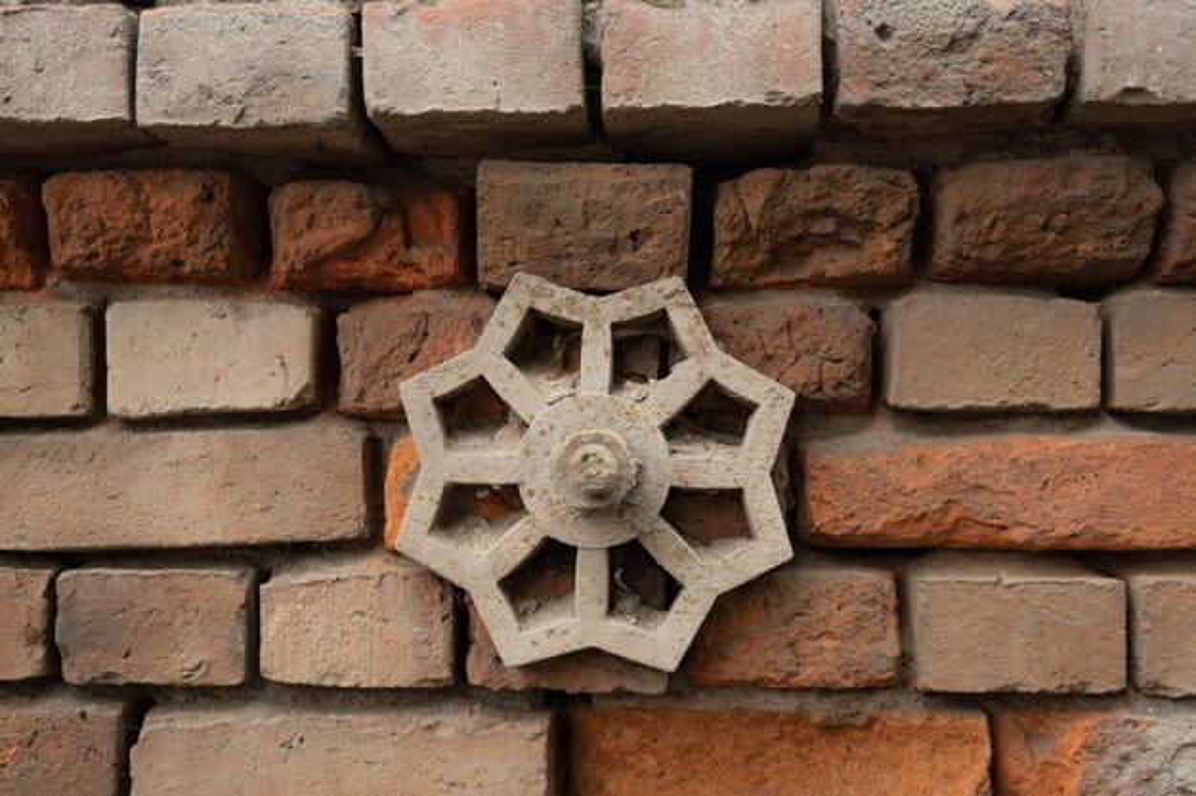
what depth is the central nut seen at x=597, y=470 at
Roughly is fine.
Around 74 centimetres.
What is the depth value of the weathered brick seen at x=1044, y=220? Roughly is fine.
Around 79 centimetres.
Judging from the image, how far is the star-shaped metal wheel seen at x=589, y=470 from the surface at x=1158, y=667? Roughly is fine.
Around 35 centimetres.
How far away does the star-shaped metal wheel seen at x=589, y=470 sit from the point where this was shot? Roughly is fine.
Around 74 centimetres.
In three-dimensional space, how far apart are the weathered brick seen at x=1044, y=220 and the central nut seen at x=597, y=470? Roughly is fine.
Around 29 centimetres.
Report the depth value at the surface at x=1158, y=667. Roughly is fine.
Around 79 centimetres.
